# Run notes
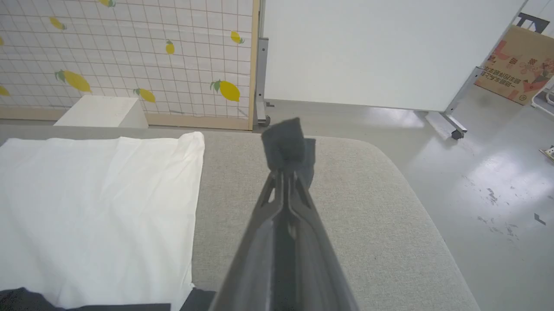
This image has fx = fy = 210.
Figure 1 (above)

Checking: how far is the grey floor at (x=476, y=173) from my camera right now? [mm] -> About 969 mm
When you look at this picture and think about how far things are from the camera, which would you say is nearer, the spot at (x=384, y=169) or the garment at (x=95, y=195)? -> The garment at (x=95, y=195)
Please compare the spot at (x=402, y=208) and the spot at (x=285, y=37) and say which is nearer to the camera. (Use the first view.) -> The spot at (x=402, y=208)
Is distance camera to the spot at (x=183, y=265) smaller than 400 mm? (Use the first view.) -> Yes
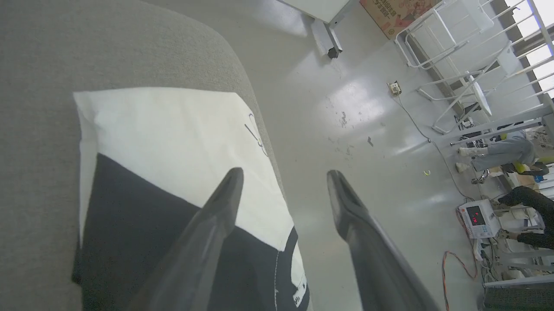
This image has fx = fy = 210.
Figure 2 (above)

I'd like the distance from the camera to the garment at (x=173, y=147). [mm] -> About 158 mm
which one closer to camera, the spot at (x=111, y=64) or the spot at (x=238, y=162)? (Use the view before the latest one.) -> The spot at (x=238, y=162)
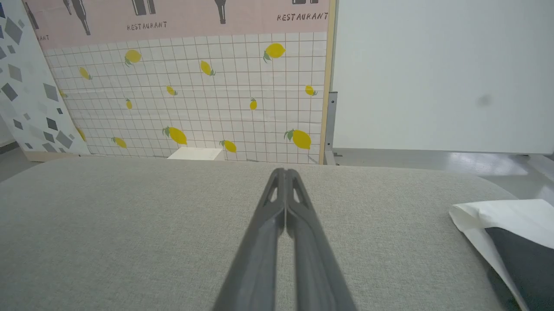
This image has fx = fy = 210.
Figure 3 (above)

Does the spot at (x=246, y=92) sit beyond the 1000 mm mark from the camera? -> No
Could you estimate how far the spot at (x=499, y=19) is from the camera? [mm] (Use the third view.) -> About 721 mm
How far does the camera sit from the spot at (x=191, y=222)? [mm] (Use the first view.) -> About 289 mm
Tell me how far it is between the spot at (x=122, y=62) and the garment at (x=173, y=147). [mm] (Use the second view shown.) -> About 105 mm
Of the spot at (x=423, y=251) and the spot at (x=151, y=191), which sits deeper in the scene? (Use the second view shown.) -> The spot at (x=423, y=251)
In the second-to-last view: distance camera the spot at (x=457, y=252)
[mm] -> About 1229 mm
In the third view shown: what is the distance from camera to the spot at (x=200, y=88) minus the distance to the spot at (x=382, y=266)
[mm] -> About 625 mm
